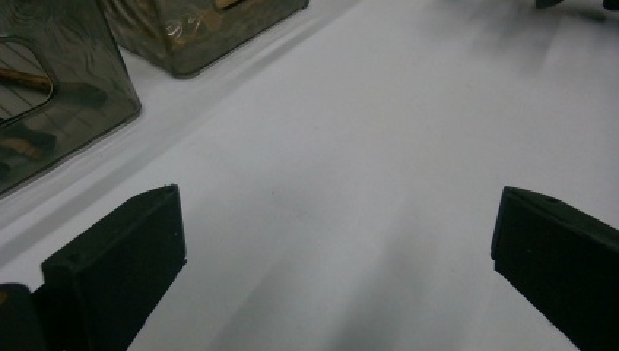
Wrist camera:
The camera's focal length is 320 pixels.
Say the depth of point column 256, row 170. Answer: approximately 0.165 meters
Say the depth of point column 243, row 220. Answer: approximately 0.147 meters
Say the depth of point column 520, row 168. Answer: approximately 0.181 meters
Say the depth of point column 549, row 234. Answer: approximately 0.068 meters
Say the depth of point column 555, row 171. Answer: approximately 0.181 meters
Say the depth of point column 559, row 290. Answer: approximately 0.067 meters
